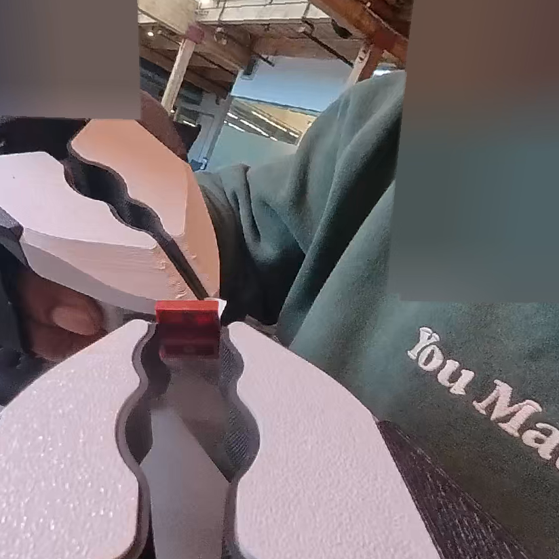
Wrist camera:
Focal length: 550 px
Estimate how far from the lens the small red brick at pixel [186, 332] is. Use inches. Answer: 5.4 inches.
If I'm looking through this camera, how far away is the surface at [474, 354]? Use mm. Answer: 259 millimeters.
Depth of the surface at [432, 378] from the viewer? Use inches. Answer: 10.5 inches.
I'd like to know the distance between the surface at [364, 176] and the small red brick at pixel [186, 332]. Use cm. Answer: 26.0 centimeters.
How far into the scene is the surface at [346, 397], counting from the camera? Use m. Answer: 0.103 meters.
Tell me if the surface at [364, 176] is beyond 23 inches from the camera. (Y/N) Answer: N.
